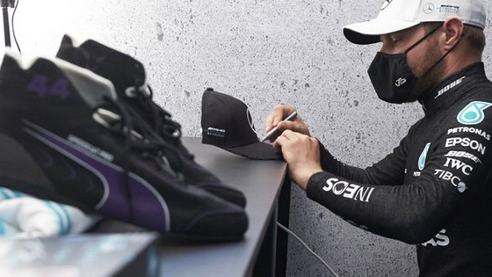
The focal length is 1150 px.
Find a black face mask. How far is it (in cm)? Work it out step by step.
Pixel: (397, 74)
Endpoints: (377, 94), (441, 26)
Span in pixels = √((441 − 377)² + (94 − 26)²) = 93 px
Real span ≈ 16.7 cm
Depth = focal length × real span ÷ span in pixels = 1150 × 16.7 ÷ 93 = 206.5 cm
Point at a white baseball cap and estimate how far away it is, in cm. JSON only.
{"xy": [421, 6], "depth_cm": 198.6}
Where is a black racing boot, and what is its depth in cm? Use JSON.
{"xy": [90, 153], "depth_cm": 113.7}
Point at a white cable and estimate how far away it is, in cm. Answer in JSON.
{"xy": [325, 264], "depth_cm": 246.7}
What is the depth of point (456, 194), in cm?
181.8
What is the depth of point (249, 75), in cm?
239.9
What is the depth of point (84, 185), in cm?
113.9
